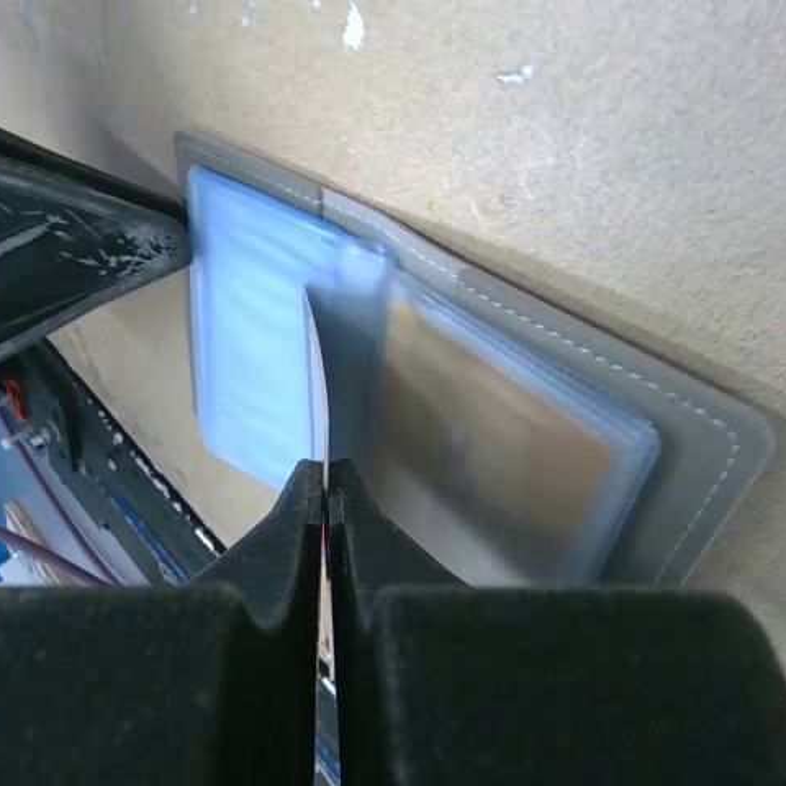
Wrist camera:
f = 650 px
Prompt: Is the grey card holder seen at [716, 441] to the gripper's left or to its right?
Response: right

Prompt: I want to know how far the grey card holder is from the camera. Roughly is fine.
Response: 11cm

